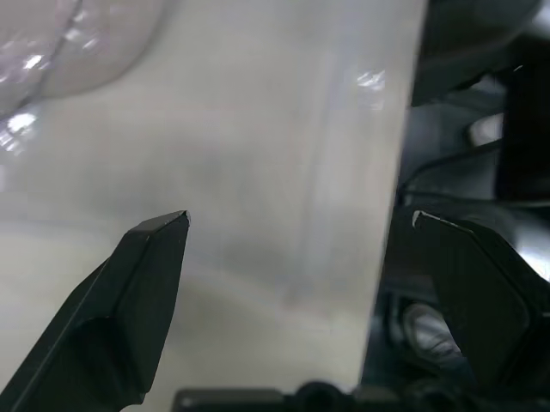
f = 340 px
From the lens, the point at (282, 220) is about 154 millimetres away.
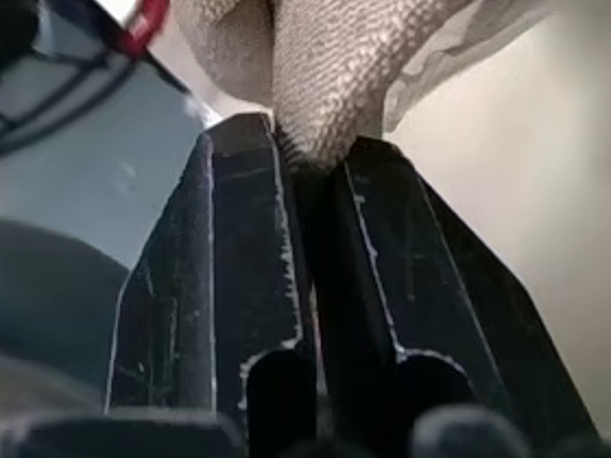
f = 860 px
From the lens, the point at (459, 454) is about 61 millimetres away.
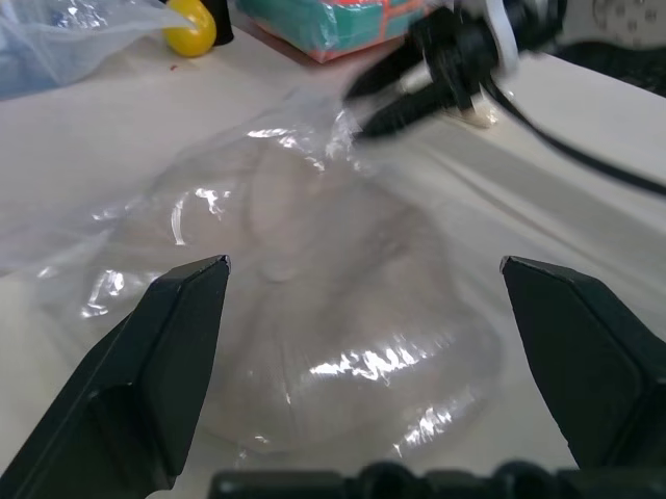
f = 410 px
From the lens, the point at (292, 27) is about 499 millimetres away.
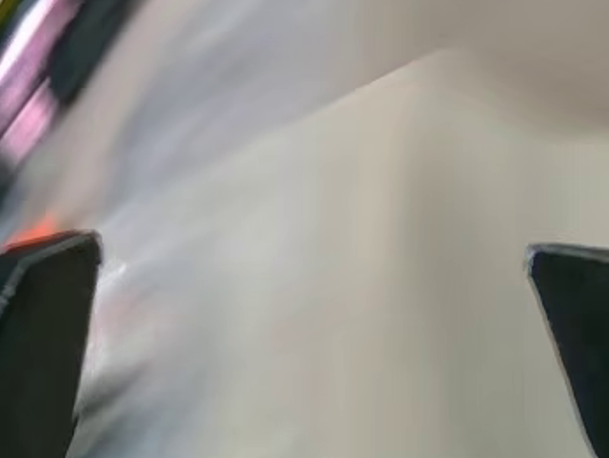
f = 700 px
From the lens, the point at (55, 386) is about 79 millimetres away.
